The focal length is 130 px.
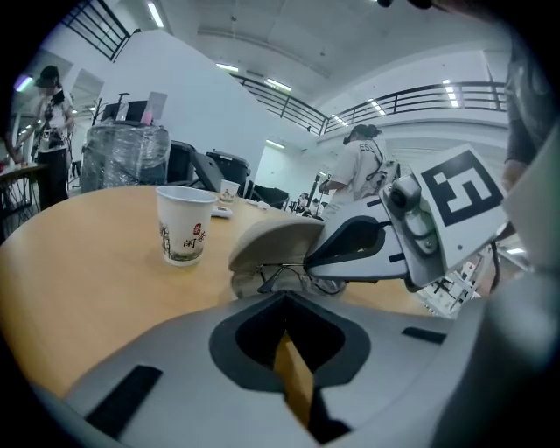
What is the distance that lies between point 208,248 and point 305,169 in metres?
5.403

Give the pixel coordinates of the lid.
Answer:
(272, 240)

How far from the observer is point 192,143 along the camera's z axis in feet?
5.359

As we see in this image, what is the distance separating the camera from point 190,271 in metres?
0.138

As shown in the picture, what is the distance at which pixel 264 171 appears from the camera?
4.622 m

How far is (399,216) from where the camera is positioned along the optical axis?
0.101 m

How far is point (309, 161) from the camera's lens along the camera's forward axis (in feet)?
16.176

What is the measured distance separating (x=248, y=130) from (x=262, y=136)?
0.278 m

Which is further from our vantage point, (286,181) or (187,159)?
(286,181)

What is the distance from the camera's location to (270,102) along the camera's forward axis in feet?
10.310

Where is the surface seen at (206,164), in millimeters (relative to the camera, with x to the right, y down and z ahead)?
(-503, -399, 763)

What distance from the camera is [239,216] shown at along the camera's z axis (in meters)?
0.409

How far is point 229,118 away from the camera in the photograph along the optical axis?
1.728 m

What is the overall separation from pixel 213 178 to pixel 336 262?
887 millimetres

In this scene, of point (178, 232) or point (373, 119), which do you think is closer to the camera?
point (178, 232)

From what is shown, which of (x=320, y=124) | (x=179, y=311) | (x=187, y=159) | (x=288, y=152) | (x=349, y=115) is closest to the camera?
(x=179, y=311)

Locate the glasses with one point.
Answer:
(294, 278)

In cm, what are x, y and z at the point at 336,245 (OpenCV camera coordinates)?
(6.4, 2.5, 15.2)

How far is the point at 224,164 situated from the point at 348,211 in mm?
1522
